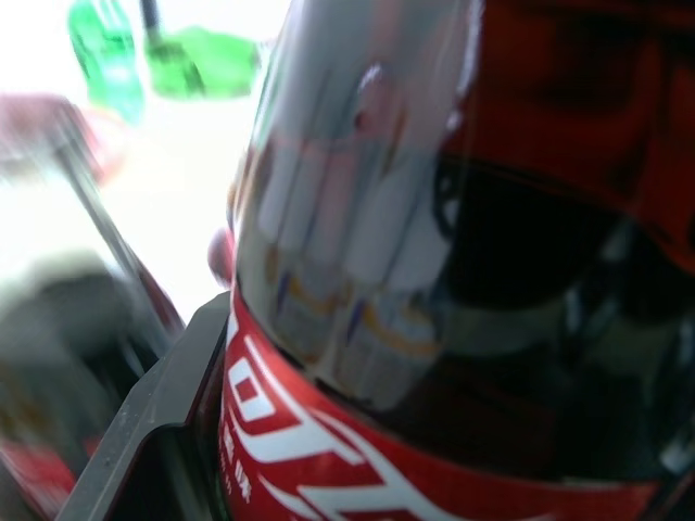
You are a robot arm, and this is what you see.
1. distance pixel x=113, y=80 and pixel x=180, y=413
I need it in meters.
From pixel x=113, y=80 to pixel x=180, y=413 it is 0.530 m.
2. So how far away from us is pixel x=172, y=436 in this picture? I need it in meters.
Pixel x=172, y=436 lies at roughly 0.062 m from the camera.
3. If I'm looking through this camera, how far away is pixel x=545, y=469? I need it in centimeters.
The range from the camera to pixel x=545, y=469 is 6.0 cm.
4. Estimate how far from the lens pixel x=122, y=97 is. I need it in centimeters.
The distance from the camera to pixel x=122, y=97 is 49.6 cm.
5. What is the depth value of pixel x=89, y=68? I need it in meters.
Pixel x=89, y=68 appears at a camera distance of 0.458 m.
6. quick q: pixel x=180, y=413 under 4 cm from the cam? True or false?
false
